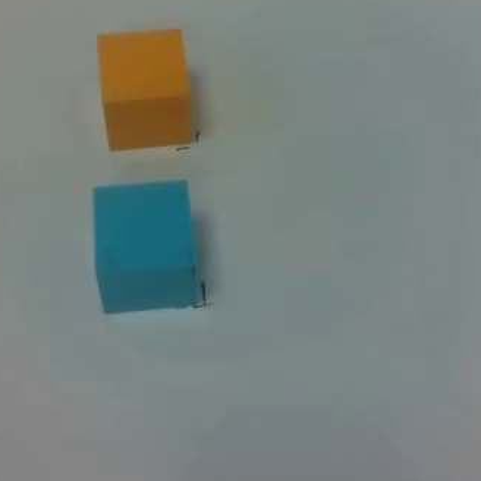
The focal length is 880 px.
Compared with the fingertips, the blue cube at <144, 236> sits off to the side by 0.040 metres left.
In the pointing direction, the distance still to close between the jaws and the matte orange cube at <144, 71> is 0.291 metres.
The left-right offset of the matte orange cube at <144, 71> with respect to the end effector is 0.045 metres left.
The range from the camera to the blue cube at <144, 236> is 0.357 metres.
